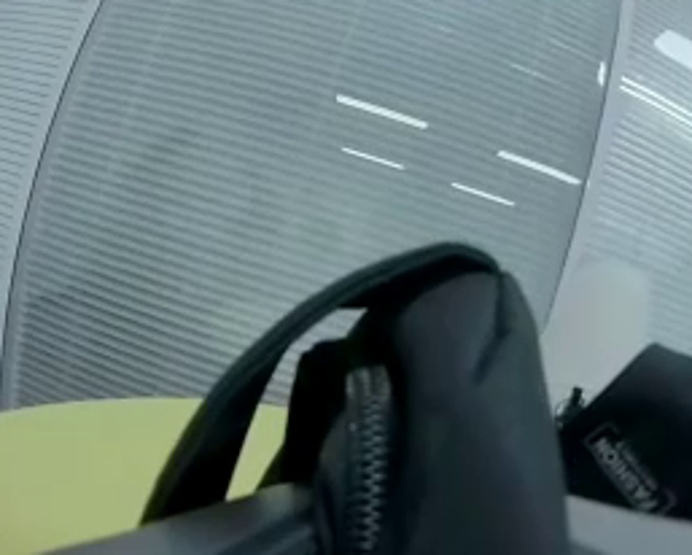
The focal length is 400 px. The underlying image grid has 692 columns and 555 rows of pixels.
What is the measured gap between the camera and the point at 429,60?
2.365ft

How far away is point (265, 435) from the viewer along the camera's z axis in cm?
60.8

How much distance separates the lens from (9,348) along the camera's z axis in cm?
74.9

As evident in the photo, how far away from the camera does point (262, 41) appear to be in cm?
72.0

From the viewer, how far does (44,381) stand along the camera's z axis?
75.0 centimetres

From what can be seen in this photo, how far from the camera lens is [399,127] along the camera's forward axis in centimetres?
72.7

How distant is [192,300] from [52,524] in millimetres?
474

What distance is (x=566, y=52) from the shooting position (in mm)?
716

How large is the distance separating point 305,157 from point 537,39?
0.545m

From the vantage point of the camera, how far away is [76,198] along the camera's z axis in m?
0.734

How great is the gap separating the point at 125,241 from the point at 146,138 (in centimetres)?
20.0

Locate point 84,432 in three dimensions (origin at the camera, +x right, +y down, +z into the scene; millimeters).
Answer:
(-340, 200, 468)

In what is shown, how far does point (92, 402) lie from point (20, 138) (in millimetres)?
603

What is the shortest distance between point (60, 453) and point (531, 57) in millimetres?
1019

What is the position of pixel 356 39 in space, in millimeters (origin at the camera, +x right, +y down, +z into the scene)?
(15, -463, 719)

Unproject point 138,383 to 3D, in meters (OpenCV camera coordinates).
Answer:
(-0.408, 0.208, 0.750)

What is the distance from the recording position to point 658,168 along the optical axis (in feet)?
2.380

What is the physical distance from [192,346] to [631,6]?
121.5cm
